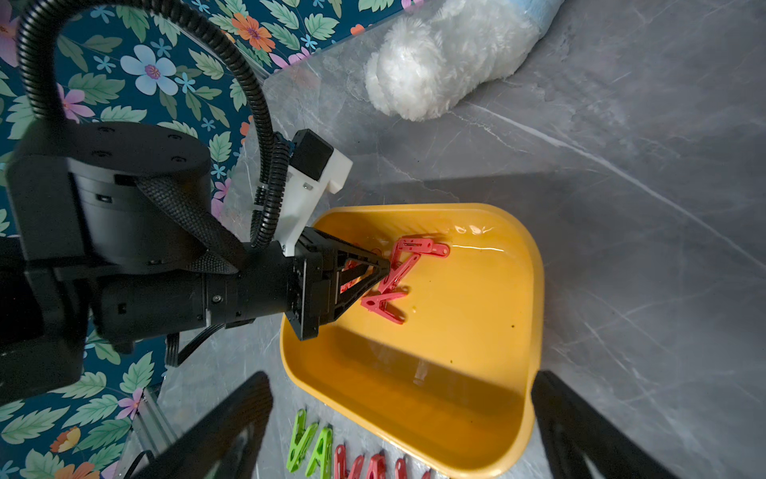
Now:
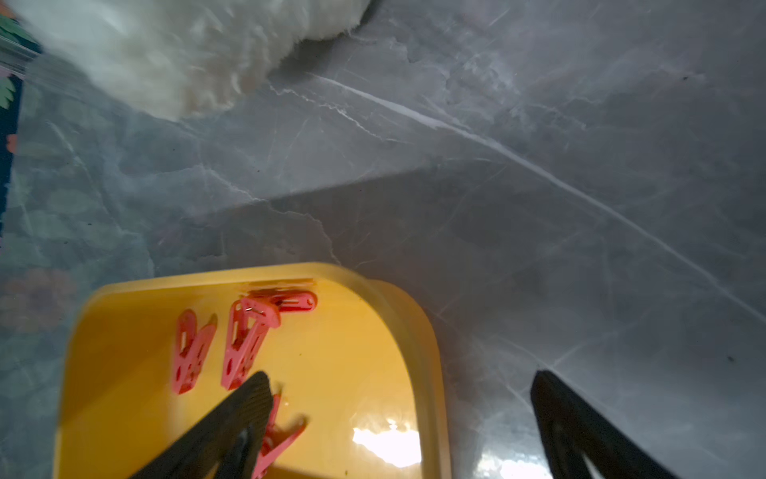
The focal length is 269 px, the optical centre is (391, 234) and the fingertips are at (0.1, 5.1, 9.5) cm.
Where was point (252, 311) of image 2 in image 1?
[405, 249]
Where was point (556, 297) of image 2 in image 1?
[636, 268]
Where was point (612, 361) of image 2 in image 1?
[676, 318]
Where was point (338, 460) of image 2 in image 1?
[445, 351]
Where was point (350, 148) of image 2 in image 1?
[489, 153]
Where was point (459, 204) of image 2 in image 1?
[568, 198]
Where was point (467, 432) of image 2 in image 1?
[549, 350]
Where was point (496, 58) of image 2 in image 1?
[615, 104]
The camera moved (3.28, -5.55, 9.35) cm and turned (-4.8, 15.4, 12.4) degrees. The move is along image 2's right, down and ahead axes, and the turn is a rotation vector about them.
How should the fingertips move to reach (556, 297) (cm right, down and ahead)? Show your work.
In image 1: (636, 268)
Lens distortion: small
Corrected for the turn = (636, 268) rotated by (4.8, -15.4, -12.4) degrees = (527, 204)
Disparity in y = 204 − 297 = -93 px
Pixels from centre = 204 − 234 = -30 px
Depth = (focal length × move down − pixels from centre × move ahead) ÷ disparity = (269 × (-5.55) − (-30) × 9.35) ÷ (-93) = (-1492.95 − (-280.5)) ÷ (-93) = -1212.45 ÷ (-93) = 13.0 cm
Right of the camera ≈ 7.9 cm
Down from the camera ≈ 2.8 cm
From the fingertips = (right, down, depth) − fingertips = (7.9, 2.8, 13.0) − (0.1, 5.1, 9.5) = (7.8, -2.3, 3.5) cm
Would the fingertips close on that exact spot? no
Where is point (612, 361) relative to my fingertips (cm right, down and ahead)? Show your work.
In image 1: (676, 318)
Lens distortion: small
Corrected for the turn = (676, 318) rotated by (4.8, -15.4, -12.4) degrees = (559, 237)
Disparity in y = 237 − 361 = -124 px
Pixels from centre = 237 − 234 = 3 px
Depth = (focal length × move down − pixels from centre × move ahead) ÷ disparity = (269 × (-5.55) − 3 × 9.35) ÷ (-124) = (-1492.95 − 28.05) ÷ (-124) = -1521 ÷ (-124) = 12.3 cm
Right of the camera ≈ 10.1 cm
Down from the camera ≈ 5.5 cm
From the fingertips = (right, down, depth) − fingertips = (10.1, 5.5, 12.3) − (0.1, 5.1, 9.5) = (10.0, 0.4, 2.8) cm
Would the fingertips close on that exact spot? no
